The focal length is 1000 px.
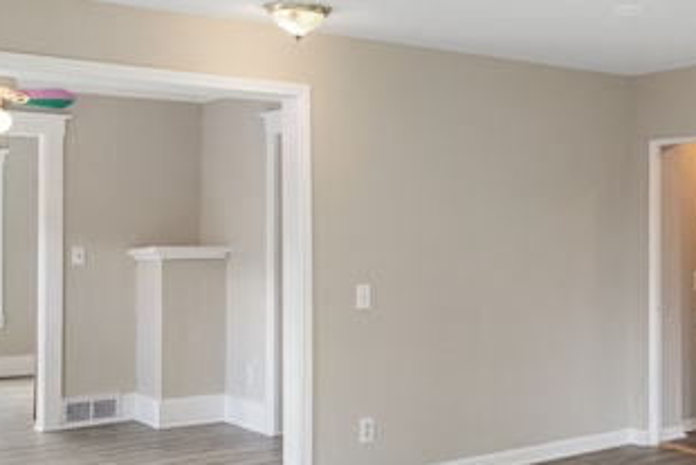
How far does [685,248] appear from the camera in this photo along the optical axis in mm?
6620

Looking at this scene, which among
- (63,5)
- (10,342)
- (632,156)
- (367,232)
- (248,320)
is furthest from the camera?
(10,342)

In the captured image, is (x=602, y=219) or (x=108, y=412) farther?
(x=108, y=412)

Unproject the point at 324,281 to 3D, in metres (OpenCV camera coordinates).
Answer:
(-0.12, 0.26, 5.22)

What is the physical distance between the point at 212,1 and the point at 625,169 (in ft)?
9.95

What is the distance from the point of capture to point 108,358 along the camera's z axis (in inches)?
308

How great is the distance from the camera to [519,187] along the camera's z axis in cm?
591

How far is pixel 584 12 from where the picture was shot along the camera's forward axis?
456cm

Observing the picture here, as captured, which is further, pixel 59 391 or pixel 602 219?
pixel 59 391

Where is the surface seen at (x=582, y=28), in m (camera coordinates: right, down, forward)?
(1.16, -1.01, 4.90)

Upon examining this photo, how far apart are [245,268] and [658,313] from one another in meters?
3.07

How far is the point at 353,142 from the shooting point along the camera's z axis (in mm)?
5322

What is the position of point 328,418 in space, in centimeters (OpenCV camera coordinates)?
(-10, 97, 520)

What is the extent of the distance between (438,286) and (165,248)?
2721 mm

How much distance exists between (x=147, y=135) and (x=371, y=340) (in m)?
3.43

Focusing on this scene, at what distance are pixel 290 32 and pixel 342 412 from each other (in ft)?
6.40

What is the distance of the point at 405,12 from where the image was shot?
469cm

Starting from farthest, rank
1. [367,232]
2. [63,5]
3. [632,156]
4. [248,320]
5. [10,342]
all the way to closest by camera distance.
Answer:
1. [10,342]
2. [248,320]
3. [632,156]
4. [367,232]
5. [63,5]

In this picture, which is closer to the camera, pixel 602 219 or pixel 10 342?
pixel 602 219

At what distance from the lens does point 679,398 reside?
644 centimetres

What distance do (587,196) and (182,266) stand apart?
10.3ft

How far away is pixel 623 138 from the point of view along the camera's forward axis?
633cm

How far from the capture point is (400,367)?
5.44 m
